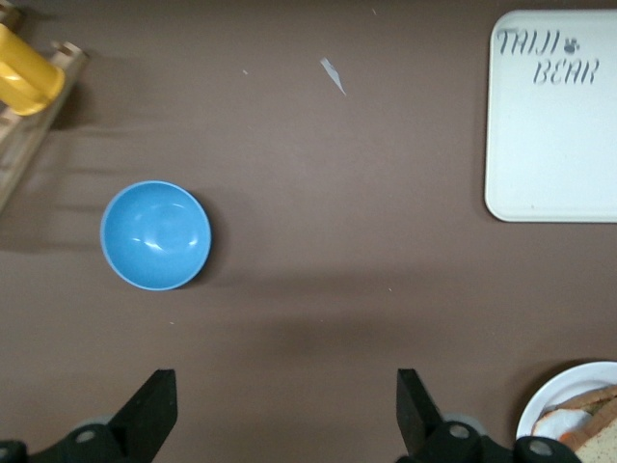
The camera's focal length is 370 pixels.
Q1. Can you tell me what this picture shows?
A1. A black two-fingered gripper hovers over a brown surface with a blue bowl, a pale tray reading "TAIJI BEAR", a yellow mug on a wooden rack, and a white plate holding what looks like bread.

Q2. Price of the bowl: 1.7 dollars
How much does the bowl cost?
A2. The bowl costs 1.7 dollars.

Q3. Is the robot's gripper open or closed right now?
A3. The gripper is open, with its two black fingers spread well apart.

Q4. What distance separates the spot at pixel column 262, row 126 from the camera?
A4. Roughly 49.1 cm

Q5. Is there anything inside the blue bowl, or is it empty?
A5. It's empty

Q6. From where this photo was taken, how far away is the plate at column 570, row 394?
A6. Roughly 49.2 cm

